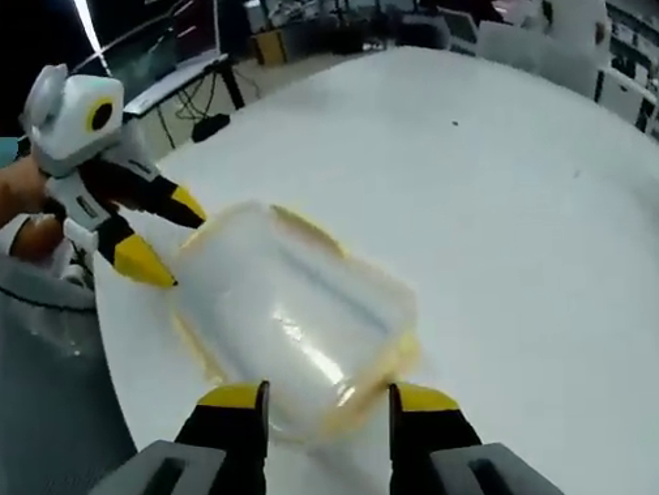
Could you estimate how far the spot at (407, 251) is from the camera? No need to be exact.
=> 24 centimeters
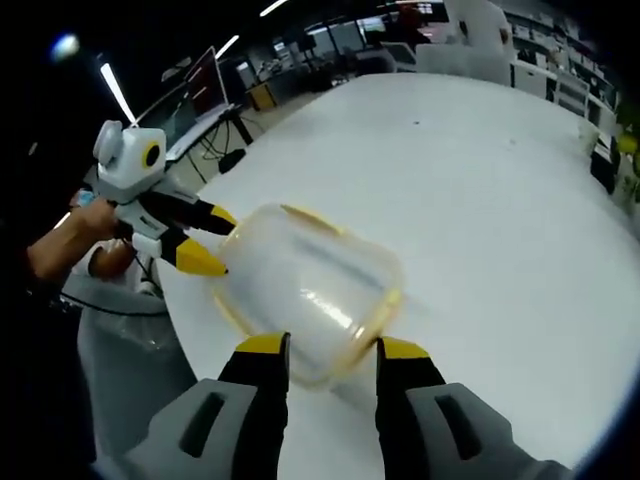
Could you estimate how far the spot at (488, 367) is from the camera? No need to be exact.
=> 12 centimeters
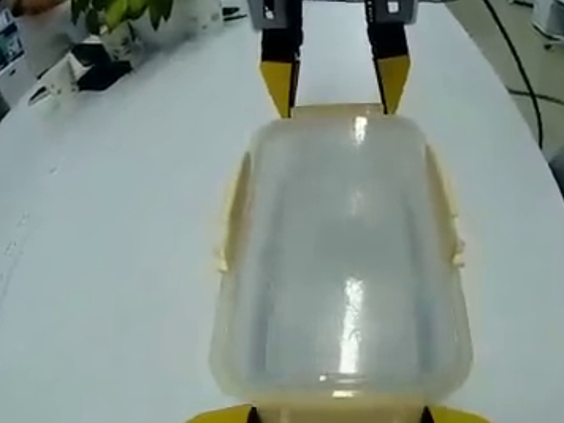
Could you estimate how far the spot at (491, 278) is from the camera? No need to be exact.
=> 19 centimeters
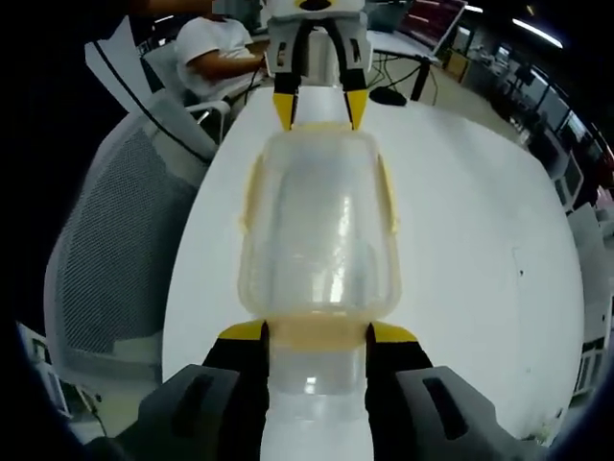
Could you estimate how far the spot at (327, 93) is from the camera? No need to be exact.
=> 42 centimeters
